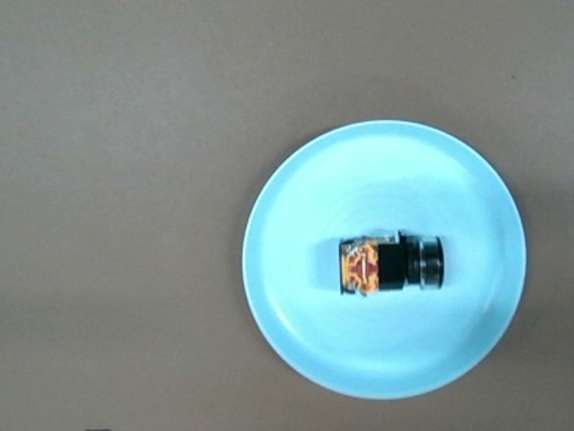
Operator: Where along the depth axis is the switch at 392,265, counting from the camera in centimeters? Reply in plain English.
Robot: Its depth is about 35.9 centimetres.
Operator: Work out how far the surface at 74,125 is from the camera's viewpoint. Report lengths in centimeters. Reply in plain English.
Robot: 39.6 centimetres.
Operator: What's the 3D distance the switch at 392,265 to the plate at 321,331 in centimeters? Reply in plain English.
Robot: 7.3 centimetres or so.
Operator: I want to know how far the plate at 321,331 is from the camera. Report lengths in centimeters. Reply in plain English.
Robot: The plate at 321,331 sits about 39.4 centimetres away.
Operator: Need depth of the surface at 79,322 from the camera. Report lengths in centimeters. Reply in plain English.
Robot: The depth is 41.1 centimetres.
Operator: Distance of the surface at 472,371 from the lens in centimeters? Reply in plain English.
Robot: The depth is 39.4 centimetres.
